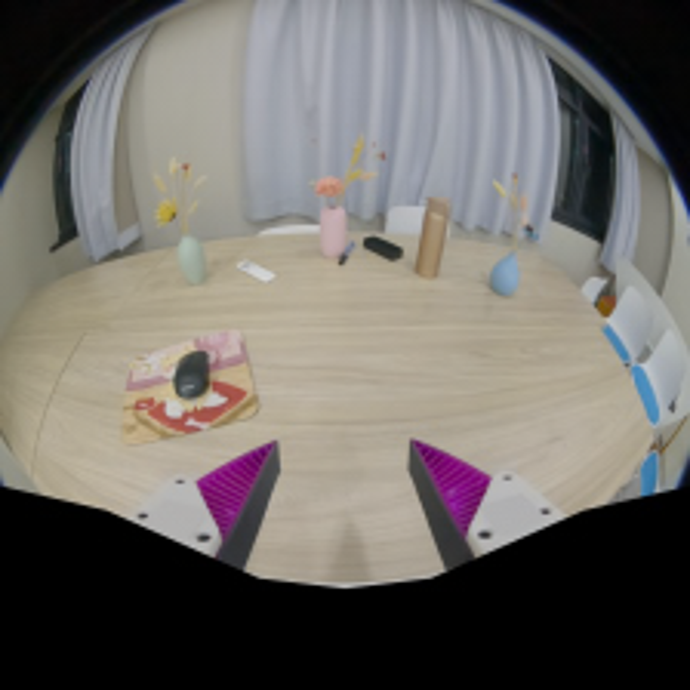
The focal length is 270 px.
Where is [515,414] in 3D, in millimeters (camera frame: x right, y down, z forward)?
(293, 121, 384)

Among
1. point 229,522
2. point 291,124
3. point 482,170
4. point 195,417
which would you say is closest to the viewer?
point 229,522

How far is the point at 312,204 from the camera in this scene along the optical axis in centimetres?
112.3

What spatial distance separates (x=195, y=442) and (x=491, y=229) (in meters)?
1.573

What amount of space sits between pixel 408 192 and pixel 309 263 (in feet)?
2.640

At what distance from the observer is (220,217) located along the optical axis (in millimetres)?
1148

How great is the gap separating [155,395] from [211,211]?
111.9cm

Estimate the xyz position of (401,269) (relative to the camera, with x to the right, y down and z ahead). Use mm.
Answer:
(154, -203, 706)

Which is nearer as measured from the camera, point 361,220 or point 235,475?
point 235,475

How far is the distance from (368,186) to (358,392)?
3.266ft

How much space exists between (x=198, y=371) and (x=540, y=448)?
1.877ft

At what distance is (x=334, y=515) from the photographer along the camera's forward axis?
0.905 feet

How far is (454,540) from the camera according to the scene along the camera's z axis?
2.73 inches

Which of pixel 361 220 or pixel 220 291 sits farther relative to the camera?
pixel 361 220

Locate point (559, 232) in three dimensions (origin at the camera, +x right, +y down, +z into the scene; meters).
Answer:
(1.447, -0.755, 1.252)

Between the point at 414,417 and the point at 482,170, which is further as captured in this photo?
the point at 482,170

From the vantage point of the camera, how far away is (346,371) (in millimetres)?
443

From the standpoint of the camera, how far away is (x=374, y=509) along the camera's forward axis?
283mm

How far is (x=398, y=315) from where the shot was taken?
21.96 inches

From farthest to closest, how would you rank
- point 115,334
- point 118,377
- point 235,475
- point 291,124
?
point 291,124
point 115,334
point 118,377
point 235,475

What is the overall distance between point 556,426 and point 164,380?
711mm

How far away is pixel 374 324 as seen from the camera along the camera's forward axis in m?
0.530

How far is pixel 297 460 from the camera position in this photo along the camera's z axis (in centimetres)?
32.8
